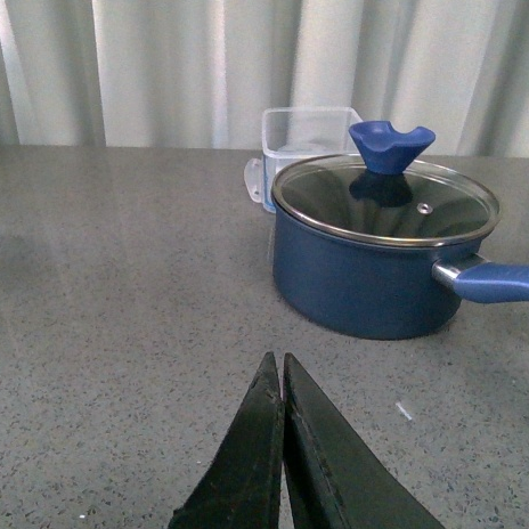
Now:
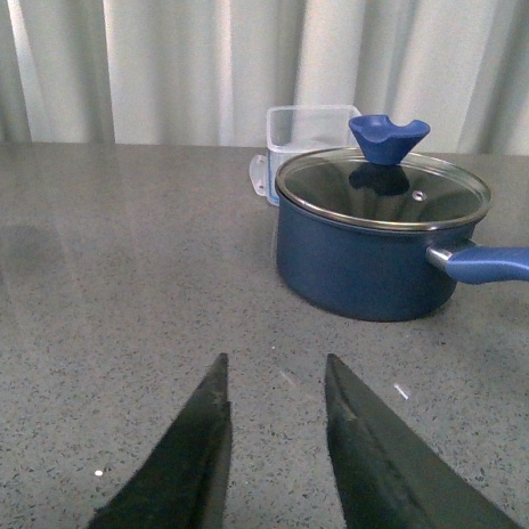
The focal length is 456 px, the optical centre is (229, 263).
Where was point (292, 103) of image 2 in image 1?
[288, 104]
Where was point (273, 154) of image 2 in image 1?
[268, 159]
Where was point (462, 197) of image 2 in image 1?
[469, 210]
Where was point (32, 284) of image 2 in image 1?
[15, 300]
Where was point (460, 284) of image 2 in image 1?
[466, 300]
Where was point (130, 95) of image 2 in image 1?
[121, 96]
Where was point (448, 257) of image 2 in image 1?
[456, 274]
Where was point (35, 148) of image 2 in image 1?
[23, 152]
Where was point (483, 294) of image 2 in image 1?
[490, 308]
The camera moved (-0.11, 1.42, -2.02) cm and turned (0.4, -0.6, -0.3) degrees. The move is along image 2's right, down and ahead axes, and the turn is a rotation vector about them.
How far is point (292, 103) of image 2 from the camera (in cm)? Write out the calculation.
In image 1: (288, 104)
Lens distortion: small
Corrected for the turn = (288, 104) rotated by (-0.4, 0.6, 0.3) degrees = (294, 108)
Disparity in y = 108 − 103 = 5 px, too small to triangulate
Estimated depth ≈ 74.4 cm
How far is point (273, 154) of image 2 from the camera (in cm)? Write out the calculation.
In image 1: (268, 159)
Lens distortion: small
Corrected for the turn = (268, 159) rotated by (-0.4, 0.6, 0.3) degrees = (273, 162)
Disparity in y = 162 − 154 = 8 px, too small to triangulate
Estimated depth ≈ 53.9 cm
